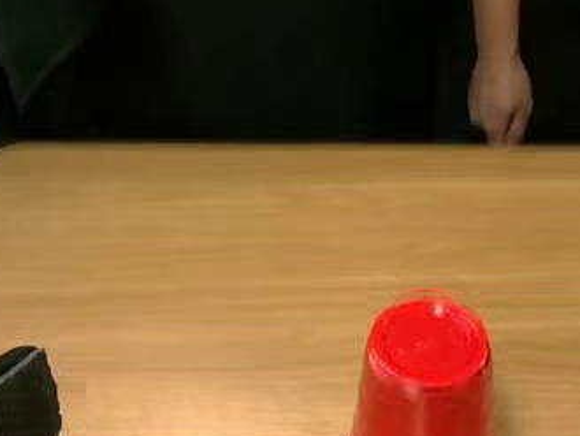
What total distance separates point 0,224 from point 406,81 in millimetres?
410

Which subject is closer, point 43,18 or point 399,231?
point 399,231

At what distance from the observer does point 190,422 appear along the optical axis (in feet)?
1.507

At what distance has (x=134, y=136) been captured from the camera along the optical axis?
0.787 metres

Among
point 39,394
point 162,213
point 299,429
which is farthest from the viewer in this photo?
point 162,213

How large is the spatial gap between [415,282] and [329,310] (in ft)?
0.238

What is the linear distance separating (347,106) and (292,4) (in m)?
0.125

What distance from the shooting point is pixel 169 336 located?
518 millimetres

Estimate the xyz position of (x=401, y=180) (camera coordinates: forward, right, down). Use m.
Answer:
(0.650, 0.107, -0.036)

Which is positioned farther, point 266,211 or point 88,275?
point 266,211

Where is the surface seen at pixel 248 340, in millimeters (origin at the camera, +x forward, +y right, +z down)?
(510, -28, 86)

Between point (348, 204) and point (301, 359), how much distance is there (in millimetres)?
180

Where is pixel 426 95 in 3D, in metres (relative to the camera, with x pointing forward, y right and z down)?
(0.719, 0.146, -0.131)

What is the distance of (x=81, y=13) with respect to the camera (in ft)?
2.306

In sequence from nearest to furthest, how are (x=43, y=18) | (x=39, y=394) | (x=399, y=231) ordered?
(x=39, y=394) < (x=399, y=231) < (x=43, y=18)

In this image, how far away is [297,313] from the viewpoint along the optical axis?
1.725 ft

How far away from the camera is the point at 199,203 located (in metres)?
0.644

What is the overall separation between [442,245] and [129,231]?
10.59 inches

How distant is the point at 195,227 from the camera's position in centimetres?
61.6

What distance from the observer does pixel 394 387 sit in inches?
13.20

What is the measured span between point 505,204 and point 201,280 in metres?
0.274

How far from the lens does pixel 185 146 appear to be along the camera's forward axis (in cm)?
72.1
